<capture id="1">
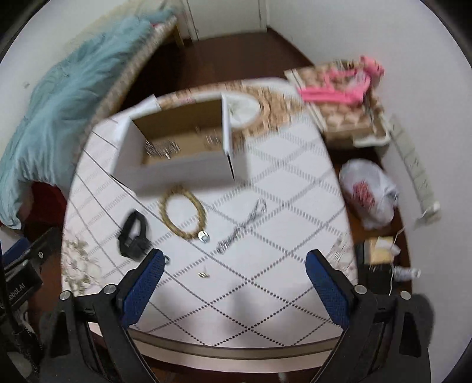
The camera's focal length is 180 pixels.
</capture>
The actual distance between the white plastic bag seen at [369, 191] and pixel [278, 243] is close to 0.487 m.
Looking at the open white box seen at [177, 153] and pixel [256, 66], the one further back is pixel [256, 66].
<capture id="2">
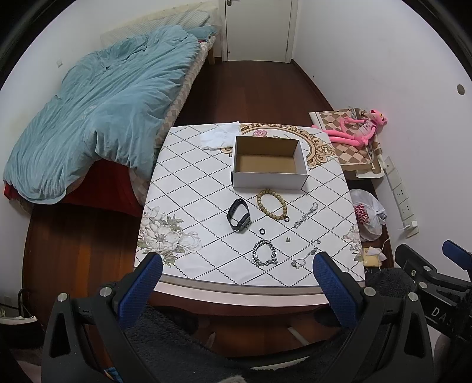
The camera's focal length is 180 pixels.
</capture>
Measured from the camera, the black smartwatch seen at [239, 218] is 0.423 m away.
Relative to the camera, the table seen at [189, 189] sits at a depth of 0.462 m.
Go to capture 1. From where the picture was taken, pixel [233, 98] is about 0.342 m away.
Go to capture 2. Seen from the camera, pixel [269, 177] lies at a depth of 0.413 m.
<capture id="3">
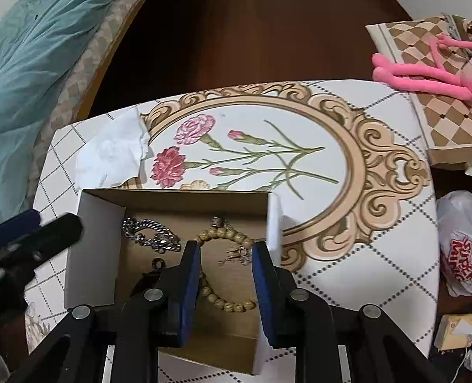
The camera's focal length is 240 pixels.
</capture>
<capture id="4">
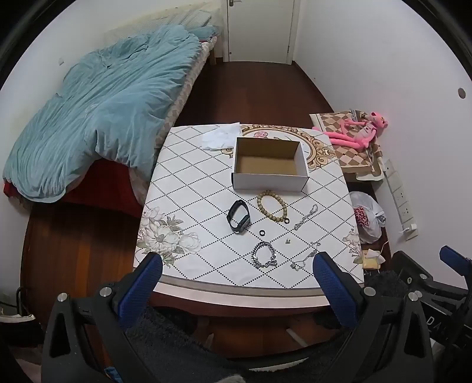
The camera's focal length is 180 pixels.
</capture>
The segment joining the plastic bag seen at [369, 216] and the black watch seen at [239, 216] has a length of 0.683 m.
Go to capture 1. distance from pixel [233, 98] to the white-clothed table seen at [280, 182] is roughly 0.217 m
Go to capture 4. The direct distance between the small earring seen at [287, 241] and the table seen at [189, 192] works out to 0.274 m.
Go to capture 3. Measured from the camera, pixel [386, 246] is 0.180 m away.
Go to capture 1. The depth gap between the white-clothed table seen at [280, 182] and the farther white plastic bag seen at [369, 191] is 0.234 m.
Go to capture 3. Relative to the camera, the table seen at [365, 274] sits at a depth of 0.179 m.
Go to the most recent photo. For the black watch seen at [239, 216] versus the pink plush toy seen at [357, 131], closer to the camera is the black watch.
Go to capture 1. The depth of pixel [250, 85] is 0.356 m.
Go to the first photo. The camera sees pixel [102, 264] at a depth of 0.244 m.
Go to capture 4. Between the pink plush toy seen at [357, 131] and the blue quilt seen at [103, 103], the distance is 1.266 m.
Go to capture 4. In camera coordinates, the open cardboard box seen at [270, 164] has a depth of 0.497 m.
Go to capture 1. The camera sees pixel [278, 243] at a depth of 0.231 m.
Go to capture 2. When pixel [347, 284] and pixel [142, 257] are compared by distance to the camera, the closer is pixel [347, 284].
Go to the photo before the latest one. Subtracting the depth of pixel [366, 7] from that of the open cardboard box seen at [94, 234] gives -0.604 m.
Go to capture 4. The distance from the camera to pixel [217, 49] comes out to 1.729 m.
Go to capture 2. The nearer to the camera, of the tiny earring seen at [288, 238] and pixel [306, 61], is the tiny earring seen at [288, 238].
